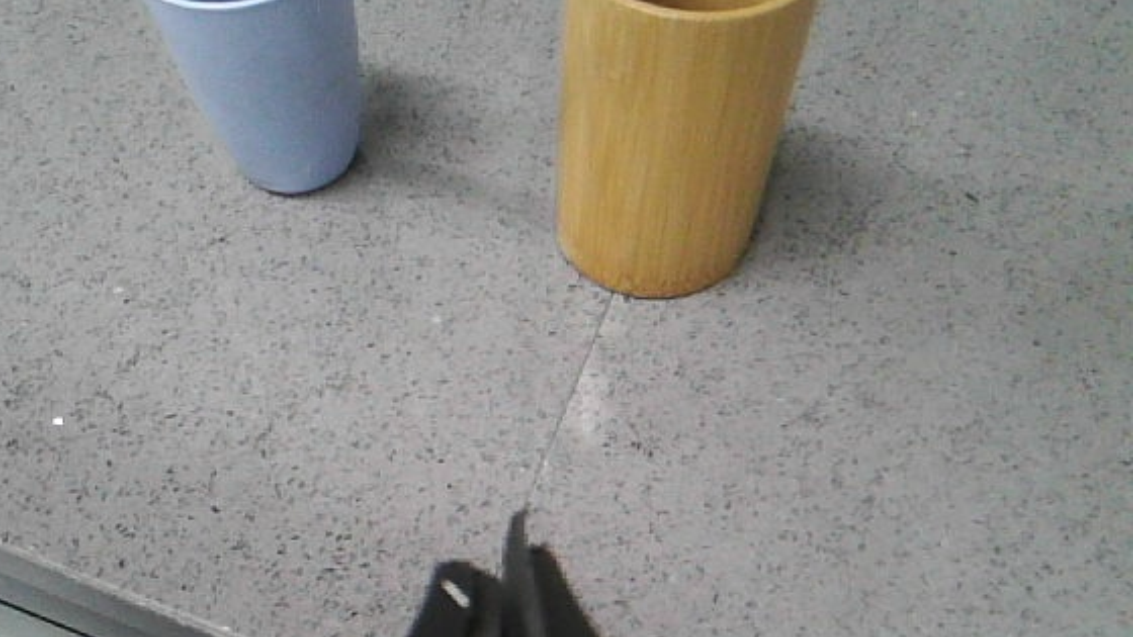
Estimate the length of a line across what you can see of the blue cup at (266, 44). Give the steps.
Physical span ≈ 7.0 cm
Edges: (171, 54), (356, 35)
Span in the image = √((356 - 171)² + (54 - 35)²) = 186 px
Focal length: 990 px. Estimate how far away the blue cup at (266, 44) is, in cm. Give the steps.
Depth = focal length · physical span / span in the image = 990 · 7.0 / 186 = 37.3 cm
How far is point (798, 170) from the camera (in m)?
0.431
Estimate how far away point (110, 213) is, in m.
0.438
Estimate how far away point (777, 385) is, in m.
0.370
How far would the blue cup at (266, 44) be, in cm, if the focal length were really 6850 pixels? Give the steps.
Depth = focal length · physical span / span in the image = 6850 · 7.0 / 186 = 257.8 cm
